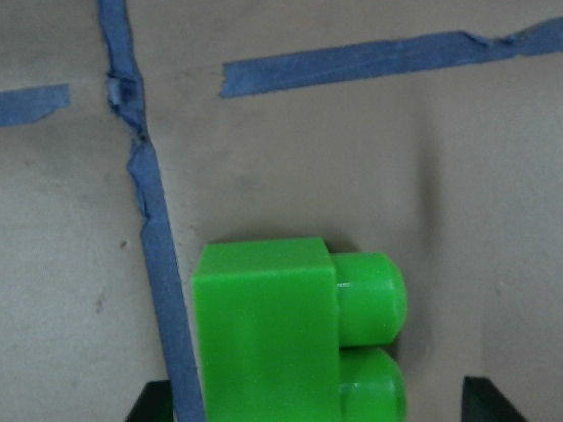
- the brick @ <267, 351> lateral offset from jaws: 1.5 cm left
